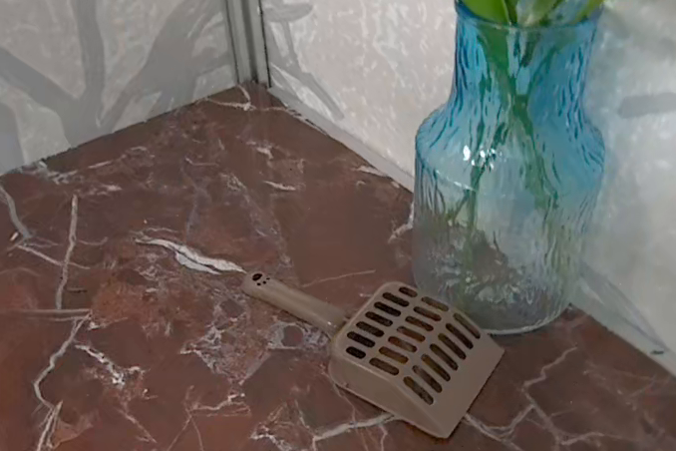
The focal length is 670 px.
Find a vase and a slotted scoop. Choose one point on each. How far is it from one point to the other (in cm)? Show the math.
Vase: pixel (508, 149), depth: about 40.7 cm
Slotted scoop: pixel (416, 357), depth: about 43.0 cm
Difference in the image plane: about 13.1 cm
Depth difference = 43.0 - 40.7 = 2.3 cm
Straight-line distance = sqrt(difference in the image plane^2 + depth difference^2) = sqrt(13.1^2 + 2.3^2) = 13.3 cm
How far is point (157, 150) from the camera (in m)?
0.646
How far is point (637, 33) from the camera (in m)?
0.413
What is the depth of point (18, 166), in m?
0.672
